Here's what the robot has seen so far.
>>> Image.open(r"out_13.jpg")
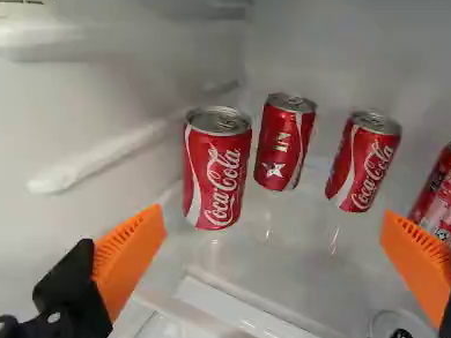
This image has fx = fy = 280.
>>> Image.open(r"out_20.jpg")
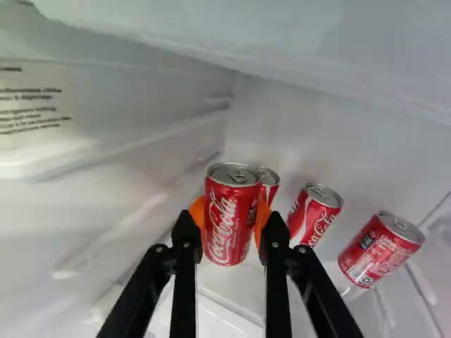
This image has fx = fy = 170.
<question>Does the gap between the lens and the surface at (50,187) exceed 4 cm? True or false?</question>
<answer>True.</answer>
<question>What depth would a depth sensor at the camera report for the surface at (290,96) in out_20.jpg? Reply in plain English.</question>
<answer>The camera is 26.1 cm from the surface at (290,96) in out_20.jpg.</answer>
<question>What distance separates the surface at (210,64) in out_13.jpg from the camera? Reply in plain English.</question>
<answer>Roughly 29.7 cm.</answer>
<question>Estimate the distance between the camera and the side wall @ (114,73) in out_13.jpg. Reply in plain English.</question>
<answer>It's 20.4 cm away.</answer>
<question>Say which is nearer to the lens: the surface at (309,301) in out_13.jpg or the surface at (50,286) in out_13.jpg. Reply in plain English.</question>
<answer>The surface at (50,286) in out_13.jpg is closer to the camera.</answer>
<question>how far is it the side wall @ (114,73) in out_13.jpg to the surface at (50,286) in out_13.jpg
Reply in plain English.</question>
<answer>Just about 14.0 cm.</answer>
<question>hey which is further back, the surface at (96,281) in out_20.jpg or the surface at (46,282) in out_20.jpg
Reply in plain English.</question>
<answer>The more distant is the surface at (96,281) in out_20.jpg.</answer>
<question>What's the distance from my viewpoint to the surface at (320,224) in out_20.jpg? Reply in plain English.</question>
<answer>Approximately 22.6 cm.</answer>
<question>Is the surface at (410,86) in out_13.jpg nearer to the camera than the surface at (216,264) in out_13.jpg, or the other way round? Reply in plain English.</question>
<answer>The closer one is the surface at (410,86) in out_13.jpg.</answer>
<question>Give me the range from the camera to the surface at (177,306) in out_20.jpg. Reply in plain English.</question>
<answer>The depth is 8.6 cm.</answer>
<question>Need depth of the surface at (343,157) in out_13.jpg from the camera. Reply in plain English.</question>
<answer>I'd say 27.1 cm.</answer>
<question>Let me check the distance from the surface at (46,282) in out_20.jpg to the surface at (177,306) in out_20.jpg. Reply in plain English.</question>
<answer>9.9 cm or so.</answer>
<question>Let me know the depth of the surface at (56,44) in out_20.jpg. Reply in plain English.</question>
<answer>It's 7.2 cm away.</answer>
